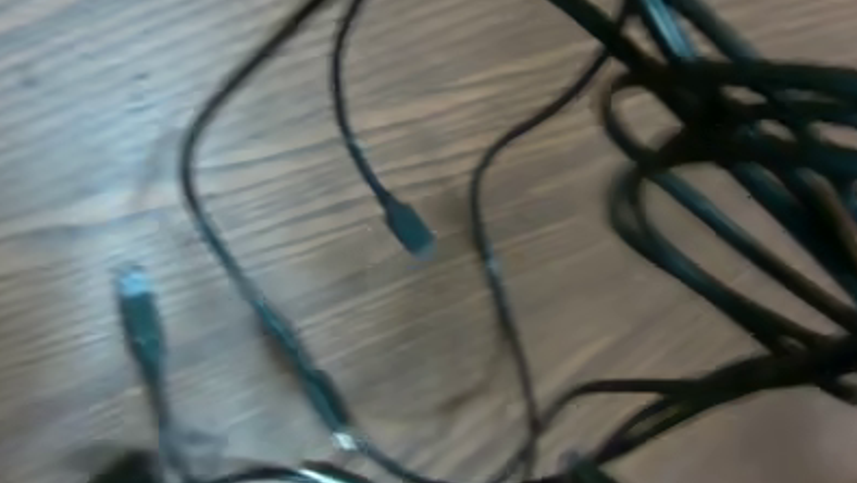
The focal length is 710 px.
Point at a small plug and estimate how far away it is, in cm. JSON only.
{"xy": [407, 227], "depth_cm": 35.6}
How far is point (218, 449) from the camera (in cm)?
31.6
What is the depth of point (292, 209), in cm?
33.3
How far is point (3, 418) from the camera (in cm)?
28.2
